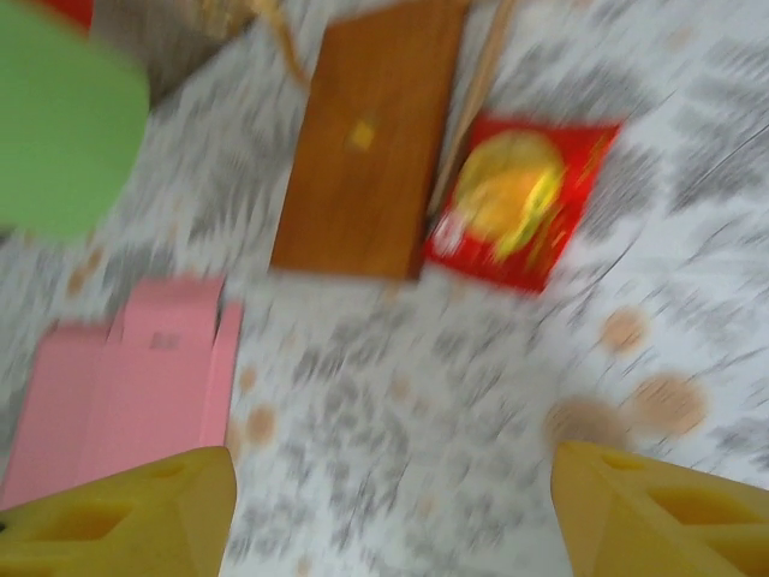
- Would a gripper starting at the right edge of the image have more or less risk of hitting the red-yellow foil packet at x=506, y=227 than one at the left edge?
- more
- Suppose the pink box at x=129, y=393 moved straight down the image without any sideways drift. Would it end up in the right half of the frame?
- no
